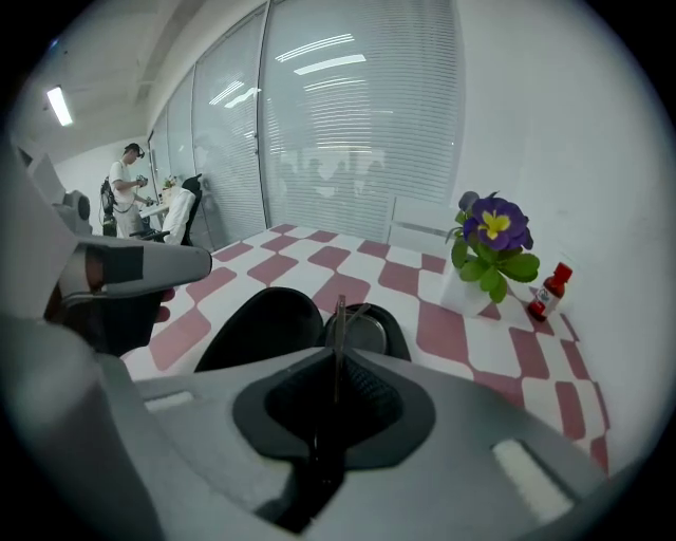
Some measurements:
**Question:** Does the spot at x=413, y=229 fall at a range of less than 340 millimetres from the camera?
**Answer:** nope

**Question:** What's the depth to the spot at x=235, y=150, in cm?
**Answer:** 86.8 centimetres

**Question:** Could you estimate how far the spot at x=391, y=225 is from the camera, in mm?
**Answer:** 669 millimetres

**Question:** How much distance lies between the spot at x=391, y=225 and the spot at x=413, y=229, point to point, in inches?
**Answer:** 3.8 inches

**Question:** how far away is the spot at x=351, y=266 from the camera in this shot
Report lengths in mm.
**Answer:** 279 millimetres

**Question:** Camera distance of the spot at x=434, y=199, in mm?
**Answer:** 602 millimetres

